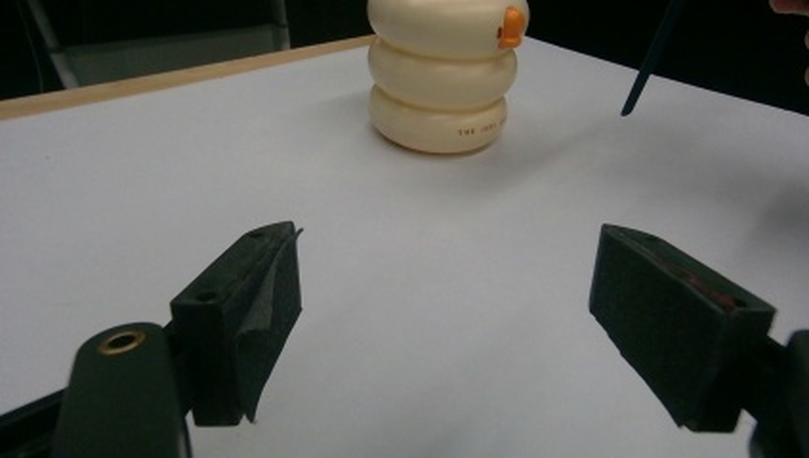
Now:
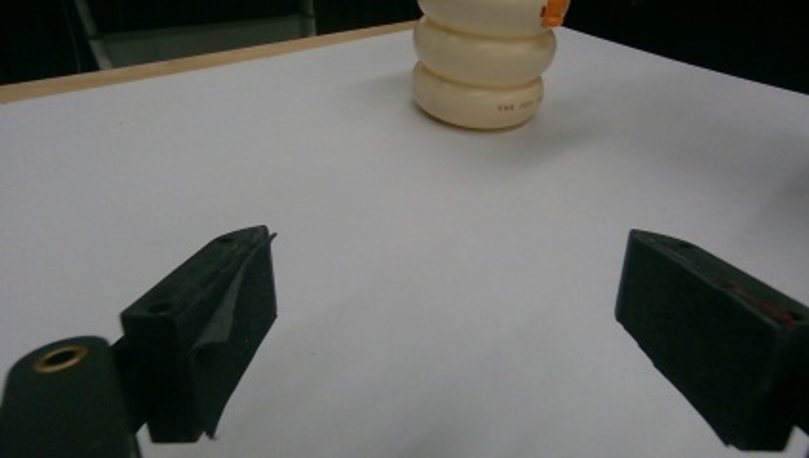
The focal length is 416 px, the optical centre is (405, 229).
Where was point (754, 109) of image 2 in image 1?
[720, 123]
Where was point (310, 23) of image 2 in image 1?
[283, 34]
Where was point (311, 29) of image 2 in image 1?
[285, 41]
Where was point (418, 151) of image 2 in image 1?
[375, 180]
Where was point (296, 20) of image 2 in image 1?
[269, 30]
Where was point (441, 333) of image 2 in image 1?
[388, 397]
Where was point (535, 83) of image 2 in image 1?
[496, 104]
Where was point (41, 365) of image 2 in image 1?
on the gripper
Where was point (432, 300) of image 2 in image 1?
[380, 357]
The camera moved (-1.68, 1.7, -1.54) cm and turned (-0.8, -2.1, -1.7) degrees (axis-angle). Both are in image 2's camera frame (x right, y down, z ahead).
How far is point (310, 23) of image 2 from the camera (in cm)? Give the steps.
In image 1: (283, 34)
Lens distortion: small
With the camera's turn undone = (283, 34) rotated by (0.8, 2.1, 1.7) degrees = (305, 26)
Disparity in x = 305 - 310 = -5 px, too small to triangulate
Depth by eye ≈ 168.4 cm
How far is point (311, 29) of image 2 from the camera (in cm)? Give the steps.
In image 1: (285, 41)
Lens distortion: small
With the camera's turn undone = (285, 41) rotated by (0.8, 2.1, 1.7) degrees = (306, 33)
Disparity in x = 306 - 311 = -5 px, too small to triangulate
Depth by eye ≈ 169.6 cm
